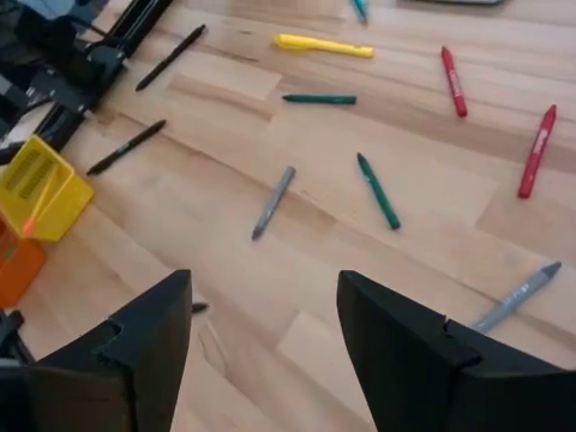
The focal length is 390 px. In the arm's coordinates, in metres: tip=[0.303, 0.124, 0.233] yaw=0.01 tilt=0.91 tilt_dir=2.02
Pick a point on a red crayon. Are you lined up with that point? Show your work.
Red crayon: pixel (549, 121)
Where the gripper would land if it went straight down: (395, 358)
Offset right in the image ≈ 0.152 m
Offset up in the image ≈ 0.179 m
Image right, in the arm's axes = (cos(yaw), sin(yaw)) = (cos(0.01), sin(0.01)) = (1.000, 0.010)
Image up, in the arm's axes = (-sin(yaw), cos(yaw)) = (-0.010, 1.000)
Move = offset right × image right + offset up × image up = 0.152 × (1.000, 0.010) + 0.179 × (-0.010, 1.000) = (0.150, 0.181) m
Goal = tip + move = (0.303, 0.124) + (0.150, 0.181) = (0.453, 0.305) m
Length of the move = √(0.150² + 0.181²) = 0.235 m
Lined up (within 0.02 m)? 0.235 ≥ 0.02, so no
